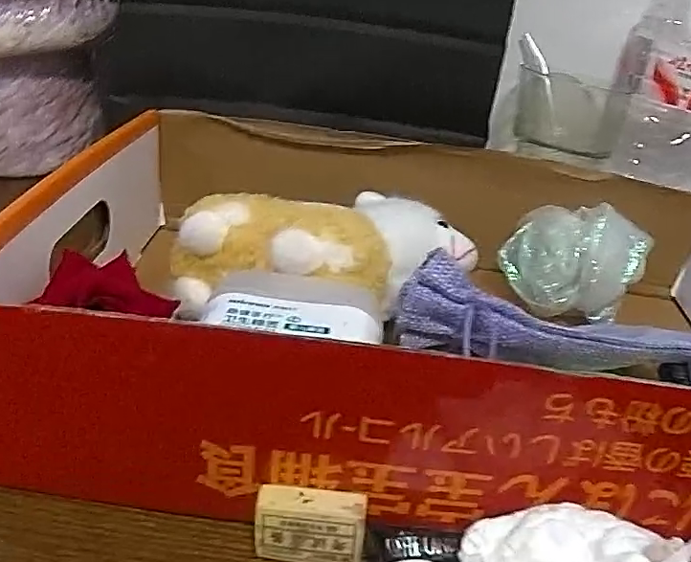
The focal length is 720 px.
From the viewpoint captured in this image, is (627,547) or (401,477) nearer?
(627,547)

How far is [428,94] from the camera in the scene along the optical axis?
0.45 metres

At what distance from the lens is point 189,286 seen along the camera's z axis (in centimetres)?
31.0

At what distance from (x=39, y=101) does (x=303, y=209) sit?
0.969ft

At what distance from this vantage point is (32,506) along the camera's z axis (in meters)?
0.21

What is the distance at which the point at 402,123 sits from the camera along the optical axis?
0.46 meters

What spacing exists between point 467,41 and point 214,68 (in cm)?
16.2

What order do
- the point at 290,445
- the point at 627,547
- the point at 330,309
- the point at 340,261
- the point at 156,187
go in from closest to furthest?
the point at 627,547, the point at 290,445, the point at 330,309, the point at 340,261, the point at 156,187

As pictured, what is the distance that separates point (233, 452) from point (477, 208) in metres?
0.24

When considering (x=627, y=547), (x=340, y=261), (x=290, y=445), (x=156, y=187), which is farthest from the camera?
(x=156, y=187)

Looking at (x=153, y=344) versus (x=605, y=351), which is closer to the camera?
(x=153, y=344)

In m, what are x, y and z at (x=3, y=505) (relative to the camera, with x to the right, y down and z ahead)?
(-0.116, 0.068, 0.209)

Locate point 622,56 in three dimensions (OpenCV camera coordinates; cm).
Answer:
(21.5, -18.9, 53.2)

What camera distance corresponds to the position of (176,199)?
1.334 feet

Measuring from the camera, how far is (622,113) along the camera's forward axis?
0.51 metres

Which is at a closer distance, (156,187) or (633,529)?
(633,529)

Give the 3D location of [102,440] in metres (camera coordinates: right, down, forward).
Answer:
(-0.073, 0.044, 0.200)

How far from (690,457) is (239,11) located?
380 mm

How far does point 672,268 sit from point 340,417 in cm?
29.5

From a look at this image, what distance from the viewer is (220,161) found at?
396 mm

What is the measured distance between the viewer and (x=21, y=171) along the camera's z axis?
492 mm

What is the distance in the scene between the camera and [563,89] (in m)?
0.53

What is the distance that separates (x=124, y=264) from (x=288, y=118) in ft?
0.75
